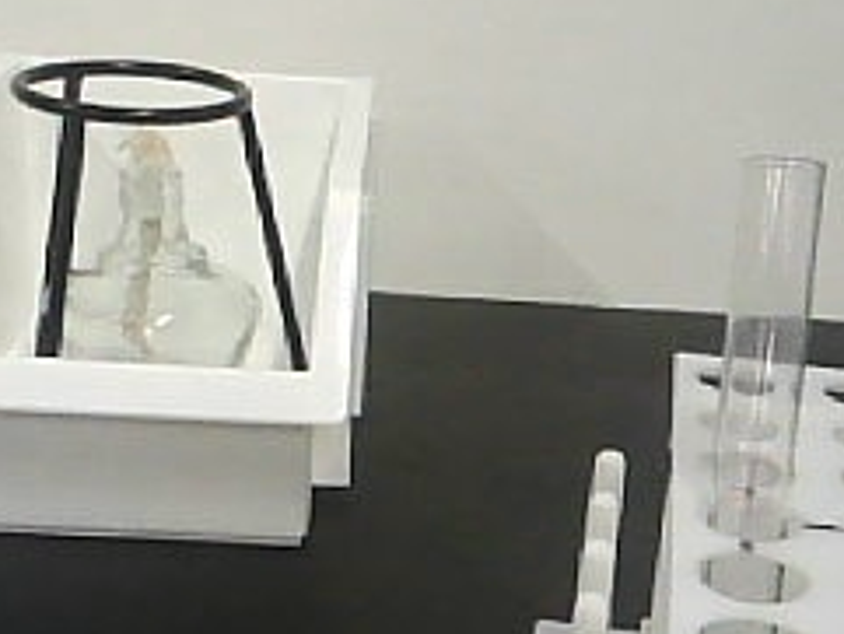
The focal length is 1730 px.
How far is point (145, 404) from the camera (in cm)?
52.4
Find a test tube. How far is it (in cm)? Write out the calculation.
Location: (782, 187)
Edge pixels: (744, 541), (784, 154)
Apparent span = sqrt((784 - 744)^2 + (541 - 154)^2) = 389 px
True span: about 8.7 cm
Distance = focal length * true span / apparent span = 1730 * 8.7 / 389 = 38.7 cm
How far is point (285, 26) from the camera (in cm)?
77.9
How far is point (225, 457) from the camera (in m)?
0.550
